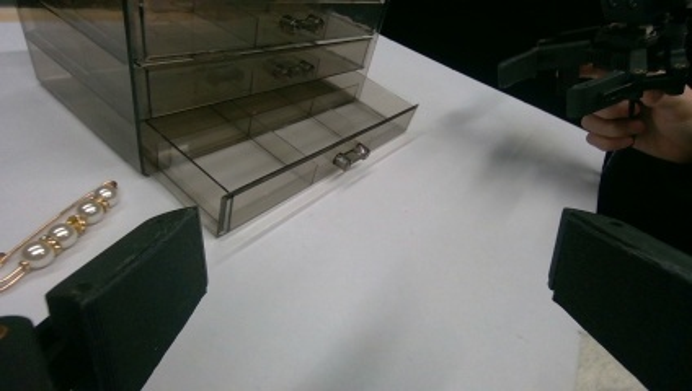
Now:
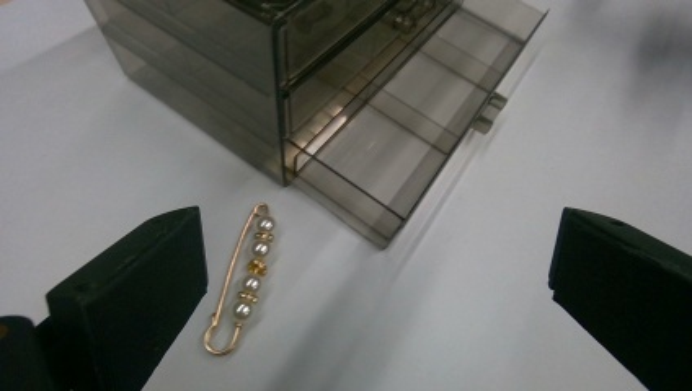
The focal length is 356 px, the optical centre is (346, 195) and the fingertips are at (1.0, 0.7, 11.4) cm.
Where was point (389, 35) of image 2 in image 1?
[267, 80]
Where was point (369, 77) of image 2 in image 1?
[247, 110]
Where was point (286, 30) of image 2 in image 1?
[142, 7]
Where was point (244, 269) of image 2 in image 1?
[62, 221]
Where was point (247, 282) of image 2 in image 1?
[56, 229]
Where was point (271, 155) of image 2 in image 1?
[130, 134]
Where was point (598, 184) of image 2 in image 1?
[444, 229]
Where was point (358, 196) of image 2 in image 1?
[197, 174]
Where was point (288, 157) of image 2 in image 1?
[145, 139]
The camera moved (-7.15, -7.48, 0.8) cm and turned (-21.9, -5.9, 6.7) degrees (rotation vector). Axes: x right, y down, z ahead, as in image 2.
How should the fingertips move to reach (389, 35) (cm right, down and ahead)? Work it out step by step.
Same point in image 1: (267, 80)
Lens distortion: small
Without the rotation = (267, 80) rotated by (21.9, 5.9, -6.7) degrees = (267, -85)
Shift in x = 267 - 389 = -122 px
Pixels from centre = 267 - 346 = -79 px
Depth = (focal length × move right - pixels from centre × move ahead) / shift = (356 × (-7.15) - (-79) × 0.8) / (-122) = (-2545.4 - (-63.2)) / (-122) = -2482.2 / (-122) = 20.3 cm
Right of the camera = (x - centre x) × depth / focal length = (389 - 346) × 20.3 / 356 = 2.5 cm
Down from the camera = (y - centre y) × depth / focal length = (35 - 195) × 20.3 / 356 = -9.1 cm
From the fingertips = (right, down, depth) - fingertips = (2.5, -9.1, 20.3) - (1.0, 0.7, 11.4) = (1.5, -9.8, 8.9) cm
Between the fingers? no
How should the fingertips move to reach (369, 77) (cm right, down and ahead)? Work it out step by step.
Same point in image 1: (247, 110)
Lens distortion: small
Without the rotation = (247, 110) rotated by (21.9, 5.9, -6.7) degrees = (252, -39)
Shift in x = 252 - 369 = -117 px
Pixels from centre = 252 - 346 = -94 px
Depth = (focal length × move right - pixels from centre × move ahead) / shift = (356 × (-7.15) - (-94) × 0.8) / (-117) = (-2545.4 - (-75.2)) / (-117) = -2470.2 / (-117) = 21.1 cm
Right of the camera = (x - centre x) × depth / focal length = (369 - 346) × 21.1 / 356 = 1.4 cm
Down from the camera = (y - centre y) × depth / focal length = (77 - 195) × 21.1 / 356 = -7.0 cm
From the fingertips = (right, down, depth) - fingertips = (1.4, -7.0, 21.1) - (1.0, 0.7, 11.4) = (0.4, -7.7, 9.7) cm
Between the fingers? no
